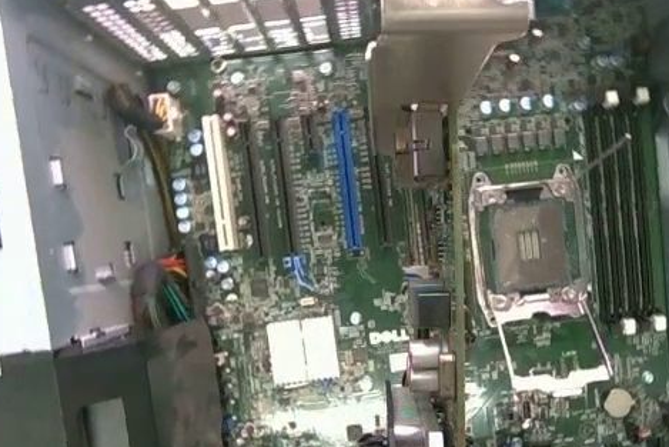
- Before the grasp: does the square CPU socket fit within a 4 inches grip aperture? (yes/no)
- Yes
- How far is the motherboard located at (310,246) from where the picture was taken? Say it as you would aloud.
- Fifteen inches
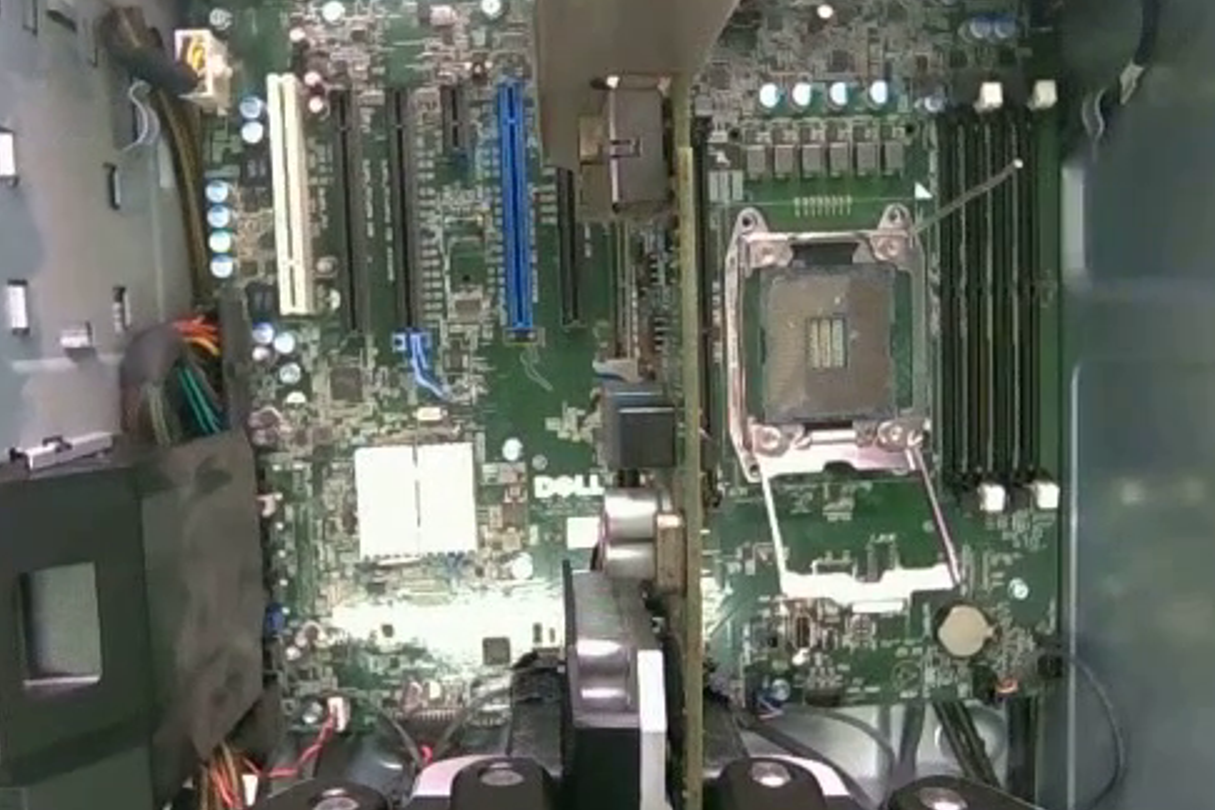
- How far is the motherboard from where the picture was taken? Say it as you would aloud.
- Fifteen inches
